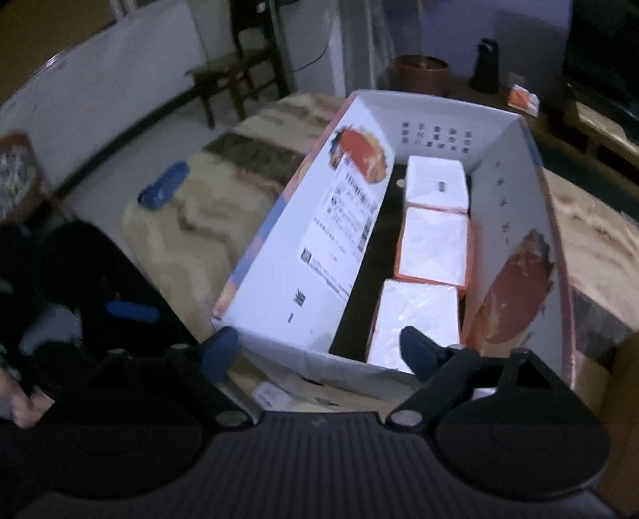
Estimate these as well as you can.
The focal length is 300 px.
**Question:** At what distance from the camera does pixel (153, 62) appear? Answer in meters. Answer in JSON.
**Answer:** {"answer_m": 1.856}

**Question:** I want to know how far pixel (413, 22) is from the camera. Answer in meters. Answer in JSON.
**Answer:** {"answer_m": 1.127}

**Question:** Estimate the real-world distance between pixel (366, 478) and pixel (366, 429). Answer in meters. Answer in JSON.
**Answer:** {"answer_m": 0.014}

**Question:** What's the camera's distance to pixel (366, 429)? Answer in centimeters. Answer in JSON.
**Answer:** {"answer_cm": 5.3}

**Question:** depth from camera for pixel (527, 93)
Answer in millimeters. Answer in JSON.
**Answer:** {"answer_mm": 925}

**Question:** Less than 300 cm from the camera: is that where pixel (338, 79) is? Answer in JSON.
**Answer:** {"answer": true}

